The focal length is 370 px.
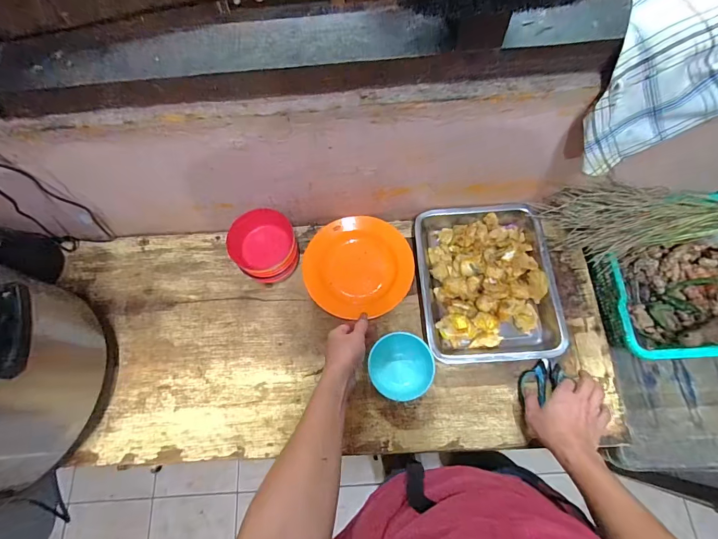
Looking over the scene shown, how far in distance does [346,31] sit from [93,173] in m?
0.46

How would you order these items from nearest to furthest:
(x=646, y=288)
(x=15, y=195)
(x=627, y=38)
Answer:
(x=627, y=38) < (x=15, y=195) < (x=646, y=288)

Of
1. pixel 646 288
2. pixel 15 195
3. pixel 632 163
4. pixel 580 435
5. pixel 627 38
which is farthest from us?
pixel 632 163

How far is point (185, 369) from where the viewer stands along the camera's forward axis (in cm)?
69.4

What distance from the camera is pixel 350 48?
17.67 inches

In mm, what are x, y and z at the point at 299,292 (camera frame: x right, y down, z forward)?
(-118, 45, 733)

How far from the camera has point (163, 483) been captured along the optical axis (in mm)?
1290

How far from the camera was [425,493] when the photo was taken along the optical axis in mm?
430

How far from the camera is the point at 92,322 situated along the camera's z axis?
650 millimetres

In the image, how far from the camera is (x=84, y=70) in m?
0.47

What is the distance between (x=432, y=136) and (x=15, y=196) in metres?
0.74

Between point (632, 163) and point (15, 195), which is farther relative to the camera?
point (632, 163)

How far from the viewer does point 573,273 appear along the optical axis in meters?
0.72

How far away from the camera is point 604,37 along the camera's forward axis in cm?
44.2

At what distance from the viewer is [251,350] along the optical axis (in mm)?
704

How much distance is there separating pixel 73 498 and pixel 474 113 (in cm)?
172.5

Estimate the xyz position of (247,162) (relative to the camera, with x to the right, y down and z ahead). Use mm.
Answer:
(-177, -170, 584)

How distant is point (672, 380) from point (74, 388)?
1071mm

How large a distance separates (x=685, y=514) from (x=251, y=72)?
1.73 metres

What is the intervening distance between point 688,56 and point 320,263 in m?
0.61

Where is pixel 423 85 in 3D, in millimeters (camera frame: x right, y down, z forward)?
(86, -245, 491)

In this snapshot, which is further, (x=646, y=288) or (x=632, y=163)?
(x=632, y=163)

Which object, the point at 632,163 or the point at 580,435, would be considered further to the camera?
the point at 632,163
